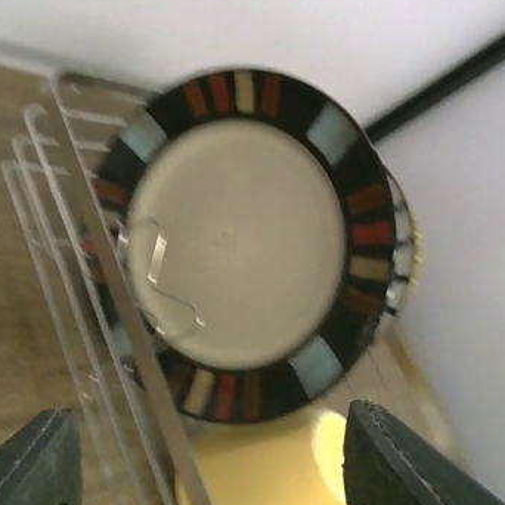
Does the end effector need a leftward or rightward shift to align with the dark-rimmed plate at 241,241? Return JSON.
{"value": "right"}
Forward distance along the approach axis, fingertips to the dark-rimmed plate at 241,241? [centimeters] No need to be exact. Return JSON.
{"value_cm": 26}
